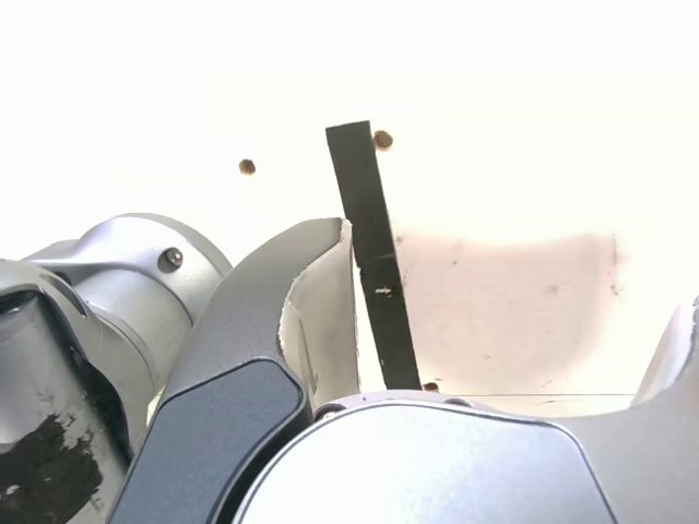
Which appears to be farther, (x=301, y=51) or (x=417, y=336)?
(x=417, y=336)

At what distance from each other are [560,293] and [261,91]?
0.523 feet

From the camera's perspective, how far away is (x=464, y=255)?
19.4 centimetres

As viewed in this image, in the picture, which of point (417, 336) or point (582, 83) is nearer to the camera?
point (582, 83)

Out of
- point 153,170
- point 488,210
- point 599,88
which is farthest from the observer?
point 153,170

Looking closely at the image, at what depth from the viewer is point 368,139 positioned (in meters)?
0.18

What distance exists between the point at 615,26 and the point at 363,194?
0.11 metres

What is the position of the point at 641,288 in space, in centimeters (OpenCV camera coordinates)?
(12.8, 1.1, 18.3)

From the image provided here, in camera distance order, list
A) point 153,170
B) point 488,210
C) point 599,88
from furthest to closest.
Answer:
1. point 153,170
2. point 488,210
3. point 599,88

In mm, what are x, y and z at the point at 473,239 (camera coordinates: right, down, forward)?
(57, -10, 190)

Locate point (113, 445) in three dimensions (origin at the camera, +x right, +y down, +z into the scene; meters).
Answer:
(-0.093, 0.073, 0.168)

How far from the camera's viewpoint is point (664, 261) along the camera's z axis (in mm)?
176

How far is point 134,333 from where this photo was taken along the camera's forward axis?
0.18m

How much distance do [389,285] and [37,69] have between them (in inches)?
7.66

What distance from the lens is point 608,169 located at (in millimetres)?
165

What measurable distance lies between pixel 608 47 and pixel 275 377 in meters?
0.16

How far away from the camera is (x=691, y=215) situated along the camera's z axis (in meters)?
0.17

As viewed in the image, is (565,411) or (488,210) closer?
(488,210)

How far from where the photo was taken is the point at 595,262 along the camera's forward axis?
183mm

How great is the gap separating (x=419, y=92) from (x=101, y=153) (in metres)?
0.16

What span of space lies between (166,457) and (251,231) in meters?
0.16

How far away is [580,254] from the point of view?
0.18 m

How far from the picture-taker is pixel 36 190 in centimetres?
22.9
